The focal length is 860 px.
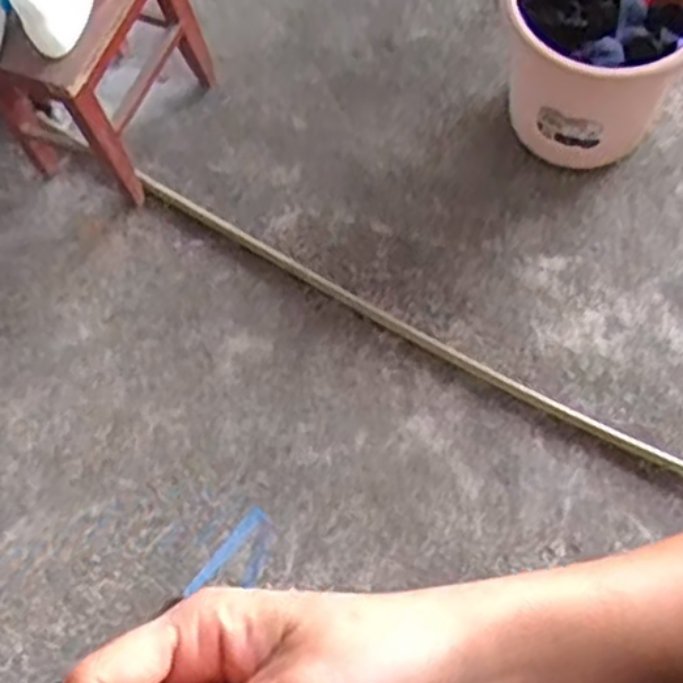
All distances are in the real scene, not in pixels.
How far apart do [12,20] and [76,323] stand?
0.491 m

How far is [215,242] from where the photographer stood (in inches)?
61.54

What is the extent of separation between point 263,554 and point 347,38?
100.1cm

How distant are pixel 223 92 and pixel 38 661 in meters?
1.064

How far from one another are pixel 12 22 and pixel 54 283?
0.452 metres

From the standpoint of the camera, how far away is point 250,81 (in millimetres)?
1684

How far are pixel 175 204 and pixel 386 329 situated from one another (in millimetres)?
451

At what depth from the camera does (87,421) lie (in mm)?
1471

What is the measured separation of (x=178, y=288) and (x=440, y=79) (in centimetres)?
63.1

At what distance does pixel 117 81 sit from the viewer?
1746 mm

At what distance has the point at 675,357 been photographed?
1439mm

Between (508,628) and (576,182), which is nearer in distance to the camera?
(508,628)

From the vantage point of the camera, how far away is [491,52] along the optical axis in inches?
65.46

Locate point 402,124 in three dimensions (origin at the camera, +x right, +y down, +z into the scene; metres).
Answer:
(0.115, -0.398, 1.637)

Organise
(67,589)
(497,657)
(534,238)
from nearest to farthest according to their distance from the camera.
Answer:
(497,657) < (67,589) < (534,238)

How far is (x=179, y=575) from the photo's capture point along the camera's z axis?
136.2 centimetres

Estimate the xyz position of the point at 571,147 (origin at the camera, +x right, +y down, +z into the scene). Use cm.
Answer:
(40.5, -33.9, 153.0)

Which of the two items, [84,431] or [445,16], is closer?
[84,431]

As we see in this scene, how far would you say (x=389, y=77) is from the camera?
65.80 inches

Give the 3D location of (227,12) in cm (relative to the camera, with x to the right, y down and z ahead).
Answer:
(-22.9, -66.0, 182.8)

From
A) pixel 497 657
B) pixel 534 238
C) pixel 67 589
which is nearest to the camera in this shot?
pixel 497 657

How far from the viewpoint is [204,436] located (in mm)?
1446
